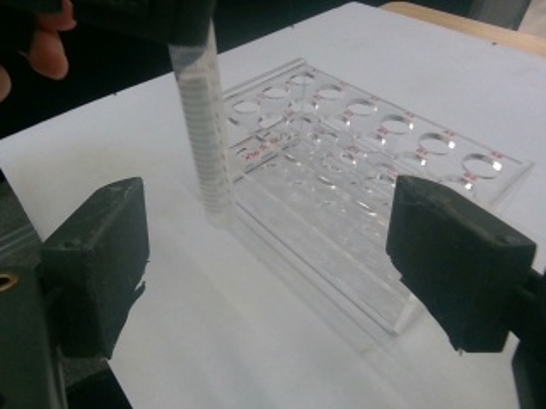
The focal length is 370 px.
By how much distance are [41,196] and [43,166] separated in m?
0.039

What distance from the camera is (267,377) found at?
18.3cm

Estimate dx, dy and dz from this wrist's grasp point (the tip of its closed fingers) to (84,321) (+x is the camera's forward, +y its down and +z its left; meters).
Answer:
(-0.043, 0.016, 0.036)

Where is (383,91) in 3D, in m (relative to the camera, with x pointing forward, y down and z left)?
(0.370, -0.110, -0.106)

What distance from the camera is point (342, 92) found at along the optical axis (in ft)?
0.774

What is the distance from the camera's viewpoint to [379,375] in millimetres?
185

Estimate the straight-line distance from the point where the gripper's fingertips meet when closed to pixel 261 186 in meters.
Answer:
0.133

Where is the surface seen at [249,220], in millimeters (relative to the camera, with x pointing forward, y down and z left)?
(255, 11, 16)

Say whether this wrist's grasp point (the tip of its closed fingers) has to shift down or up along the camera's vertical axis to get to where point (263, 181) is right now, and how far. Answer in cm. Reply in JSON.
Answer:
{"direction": "up", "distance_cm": 2.1}

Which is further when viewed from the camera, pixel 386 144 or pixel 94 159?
pixel 94 159

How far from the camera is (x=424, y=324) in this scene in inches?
8.05

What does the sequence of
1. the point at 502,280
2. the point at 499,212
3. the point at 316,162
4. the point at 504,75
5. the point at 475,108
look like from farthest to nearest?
the point at 504,75 > the point at 475,108 > the point at 499,212 > the point at 316,162 > the point at 502,280

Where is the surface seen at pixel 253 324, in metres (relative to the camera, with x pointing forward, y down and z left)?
(0.203, 0.066, 0.011)

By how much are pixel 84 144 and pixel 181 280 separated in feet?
0.576

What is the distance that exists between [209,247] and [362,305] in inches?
3.90

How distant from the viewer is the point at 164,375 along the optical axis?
18.2 cm

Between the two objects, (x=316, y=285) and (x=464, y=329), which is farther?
(x=316, y=285)

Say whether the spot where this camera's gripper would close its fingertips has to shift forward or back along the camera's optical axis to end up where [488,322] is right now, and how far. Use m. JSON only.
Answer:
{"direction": "back", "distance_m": 0.038}

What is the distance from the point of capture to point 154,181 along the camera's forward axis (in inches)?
11.07

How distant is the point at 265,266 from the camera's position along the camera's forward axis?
0.749ft

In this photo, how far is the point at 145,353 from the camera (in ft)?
0.622

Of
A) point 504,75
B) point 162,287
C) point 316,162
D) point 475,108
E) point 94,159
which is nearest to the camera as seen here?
point 316,162

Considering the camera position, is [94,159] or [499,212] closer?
[499,212]

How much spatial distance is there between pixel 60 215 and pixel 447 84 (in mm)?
370

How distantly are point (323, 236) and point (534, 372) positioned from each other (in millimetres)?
153

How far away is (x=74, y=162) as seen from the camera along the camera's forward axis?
29.7 cm

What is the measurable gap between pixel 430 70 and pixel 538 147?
136 millimetres
